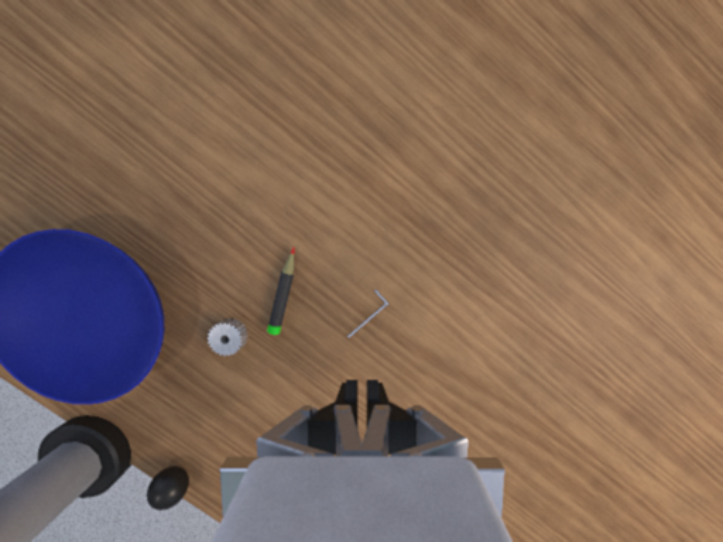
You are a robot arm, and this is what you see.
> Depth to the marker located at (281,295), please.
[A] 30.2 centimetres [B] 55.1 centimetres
[A]
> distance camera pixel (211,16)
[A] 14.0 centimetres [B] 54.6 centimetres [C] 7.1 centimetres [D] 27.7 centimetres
[D]
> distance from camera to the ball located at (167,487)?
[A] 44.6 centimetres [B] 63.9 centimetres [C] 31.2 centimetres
[C]
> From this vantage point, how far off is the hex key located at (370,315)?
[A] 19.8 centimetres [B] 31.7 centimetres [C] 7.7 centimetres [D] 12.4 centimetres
[B]
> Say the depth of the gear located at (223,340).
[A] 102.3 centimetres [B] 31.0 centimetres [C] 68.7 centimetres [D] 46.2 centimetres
[B]
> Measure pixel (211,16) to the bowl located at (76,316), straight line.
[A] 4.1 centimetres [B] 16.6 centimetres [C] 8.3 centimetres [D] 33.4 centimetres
[D]
